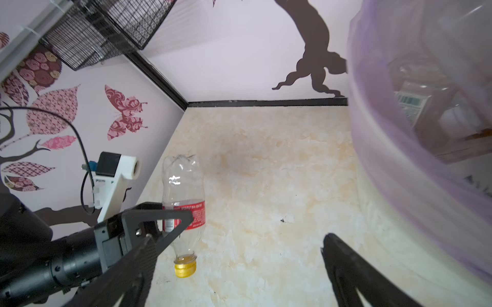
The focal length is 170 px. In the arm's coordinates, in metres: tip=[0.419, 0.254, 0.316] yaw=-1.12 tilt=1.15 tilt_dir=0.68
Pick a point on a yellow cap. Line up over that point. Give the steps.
Yellow cap: pixel (185, 266)
Going straight down, the gripper lands at: (317, 270)
Offset right in the image ≈ -0.120 m
Offset up in the image ≈ -0.002 m
Image right, in the arm's axes = (cos(yaw), sin(yaw)) = (cos(-1.12), sin(-1.12)) = (0.436, -0.900)
Image up, in the arm's axes = (-sin(yaw), cos(yaw)) = (0.900, 0.436)
Move = offset right × image right + offset up × image up = -0.120 × (0.436, -0.900) + (-0.002) × (0.900, 0.436) = (-0.054, 0.107) m
New position = tip + move = (0.419, 0.254) + (-0.054, 0.107) = (0.365, 0.361) m
Length of the move = √((-0.054)² + 0.107²) = 0.120 m
Lined up to begin with (within 0.02 m)? 0.120 ≥ 0.02, so no
